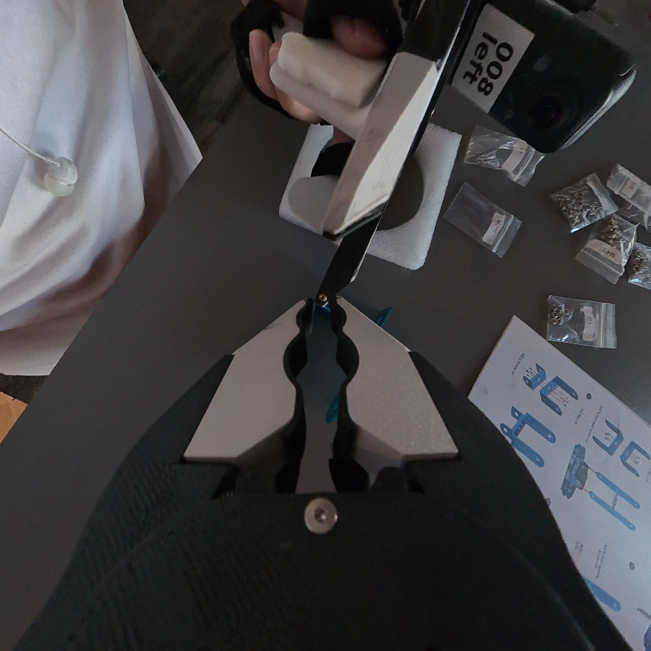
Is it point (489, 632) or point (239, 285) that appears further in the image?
point (239, 285)

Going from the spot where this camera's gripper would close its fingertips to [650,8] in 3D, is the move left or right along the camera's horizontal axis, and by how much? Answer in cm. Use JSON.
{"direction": "right", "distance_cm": 33.8}

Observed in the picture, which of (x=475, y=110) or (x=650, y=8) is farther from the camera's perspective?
(x=650, y=8)

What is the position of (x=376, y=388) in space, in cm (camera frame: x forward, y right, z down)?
(8.2, 1.5, 1.9)

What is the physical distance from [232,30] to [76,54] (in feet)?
0.283

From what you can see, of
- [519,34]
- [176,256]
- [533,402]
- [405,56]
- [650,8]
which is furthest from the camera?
[650,8]

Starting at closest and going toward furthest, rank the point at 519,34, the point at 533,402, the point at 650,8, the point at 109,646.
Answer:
the point at 109,646 < the point at 519,34 < the point at 533,402 < the point at 650,8

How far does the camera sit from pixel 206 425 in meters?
0.071

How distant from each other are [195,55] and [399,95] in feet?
6.210

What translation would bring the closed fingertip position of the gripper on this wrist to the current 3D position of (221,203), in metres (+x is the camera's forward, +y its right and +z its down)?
(0.050, -0.076, -0.077)

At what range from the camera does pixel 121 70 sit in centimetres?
17.0

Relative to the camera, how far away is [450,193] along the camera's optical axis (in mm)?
232

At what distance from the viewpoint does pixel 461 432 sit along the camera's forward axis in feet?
0.227

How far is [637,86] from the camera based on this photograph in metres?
0.272

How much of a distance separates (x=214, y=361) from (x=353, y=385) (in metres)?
0.140

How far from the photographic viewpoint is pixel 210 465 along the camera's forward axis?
6.3cm

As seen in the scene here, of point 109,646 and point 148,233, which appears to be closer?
point 109,646

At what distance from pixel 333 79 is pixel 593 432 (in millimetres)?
314

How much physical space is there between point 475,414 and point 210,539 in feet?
0.222

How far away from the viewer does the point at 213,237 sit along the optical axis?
20.0 cm

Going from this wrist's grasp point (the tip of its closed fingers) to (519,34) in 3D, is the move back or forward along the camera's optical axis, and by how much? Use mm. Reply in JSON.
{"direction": "back", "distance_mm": 18}

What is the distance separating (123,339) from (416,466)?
0.658ft

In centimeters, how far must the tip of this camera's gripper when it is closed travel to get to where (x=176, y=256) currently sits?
11.9

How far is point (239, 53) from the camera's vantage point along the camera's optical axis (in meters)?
0.149

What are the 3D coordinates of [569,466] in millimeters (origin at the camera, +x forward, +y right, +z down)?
(220, 196, 113)

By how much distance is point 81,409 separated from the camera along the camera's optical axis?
0.177 m

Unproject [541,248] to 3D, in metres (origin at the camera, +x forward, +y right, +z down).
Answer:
(0.240, 0.190, -0.068)
